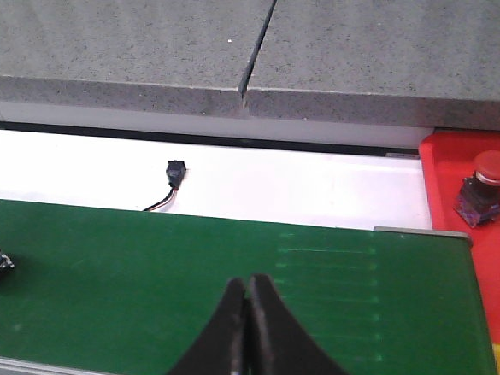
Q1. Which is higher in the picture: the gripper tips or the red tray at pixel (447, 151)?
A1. The red tray at pixel (447, 151)

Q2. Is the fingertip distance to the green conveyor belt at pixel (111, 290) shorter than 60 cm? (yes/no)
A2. Yes

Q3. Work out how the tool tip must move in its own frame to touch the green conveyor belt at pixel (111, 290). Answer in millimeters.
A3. 111 mm left, 120 mm down, 192 mm forward

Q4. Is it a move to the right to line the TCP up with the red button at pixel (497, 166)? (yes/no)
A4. Yes

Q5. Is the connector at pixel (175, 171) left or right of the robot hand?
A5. Left

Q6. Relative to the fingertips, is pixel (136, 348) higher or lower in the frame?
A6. Lower

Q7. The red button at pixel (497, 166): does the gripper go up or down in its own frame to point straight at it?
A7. Down

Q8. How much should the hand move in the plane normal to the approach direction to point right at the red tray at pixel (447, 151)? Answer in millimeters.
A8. 229 mm right, 54 mm down

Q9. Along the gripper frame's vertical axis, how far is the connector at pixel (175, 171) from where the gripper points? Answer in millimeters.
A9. 79 mm down

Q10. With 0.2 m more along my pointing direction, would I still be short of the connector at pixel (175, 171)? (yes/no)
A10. Yes

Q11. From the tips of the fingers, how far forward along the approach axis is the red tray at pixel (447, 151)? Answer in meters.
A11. Roughly 0.381 m

